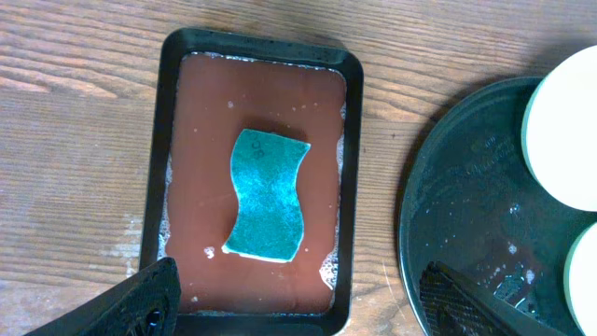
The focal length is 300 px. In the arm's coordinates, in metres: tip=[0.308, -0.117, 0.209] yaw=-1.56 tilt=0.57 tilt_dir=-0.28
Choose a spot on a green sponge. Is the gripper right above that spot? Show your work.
Green sponge: pixel (269, 194)
Spot straight below the gripper: (262, 222)
Offset right in the image ≈ 0.006 m
Offset up in the image ≈ 0.026 m
Image right, in the arm's axes = (cos(yaw), sin(yaw)) = (cos(-1.56), sin(-1.56)) = (0.011, -1.000)
Image up, in the arm's axes = (-sin(yaw), cos(yaw)) = (1.000, 0.011)
Move = offset right · image right + offset up · image up = 0.006 · (0.011, -1.000) + 0.026 · (1.000, 0.011) = (0.026, -0.006) m
Goal = tip + move = (0.308, -0.117) + (0.026, -0.006) = (0.334, -0.123) m
Distance to move = √(0.026² + (-0.006)²) = 0.027 m
Lined up (within 0.02 m)? 0.027 ≥ 0.02, so no
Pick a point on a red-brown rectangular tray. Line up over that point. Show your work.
Red-brown rectangular tray: pixel (195, 140)
Spot straight below the gripper: (262, 222)
Offset right in the image ≈ -0.066 m
Offset up in the image ≈ 0.079 m
Image right, in the arm's axes = (cos(yaw), sin(yaw)) = (cos(-1.56), sin(-1.56)) = (0.011, -1.000)
Image up, in the arm's axes = (-sin(yaw), cos(yaw)) = (1.000, 0.011)
Move = offset right · image right + offset up · image up = -0.066 · (0.011, -1.000) + 0.079 · (1.000, 0.011) = (0.078, 0.067) m
Goal = tip + move = (0.308, -0.117) + (0.078, 0.067) = (0.386, -0.050) m
Distance to move = √(0.078² + 0.067²) = 0.103 m
Already lined up (within 0.02 m)? 0.103 ≥ 0.02, so no
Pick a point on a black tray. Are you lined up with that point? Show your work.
Black tray: pixel (467, 187)
Spot straight below the gripper: (262, 222)
Offset right in the image ≈ 0.228 m
Offset up in the image ≈ 0.037 m
Image right, in the arm's axes = (cos(yaw), sin(yaw)) = (cos(-1.56), sin(-1.56)) = (0.011, -1.000)
Image up, in the arm's axes = (-sin(yaw), cos(yaw)) = (1.000, 0.011)
Move = offset right · image right + offset up · image up = 0.228 · (0.011, -1.000) + 0.037 · (1.000, 0.011) = (0.040, -0.228) m
Goal = tip + move = (0.308, -0.117) + (0.040, -0.228) = (0.348, -0.345) m
Distance to move = √(0.040² + (-0.228)²) = 0.231 m
Lined up (within 0.02 m)? 0.231 ≥ 0.02, so no
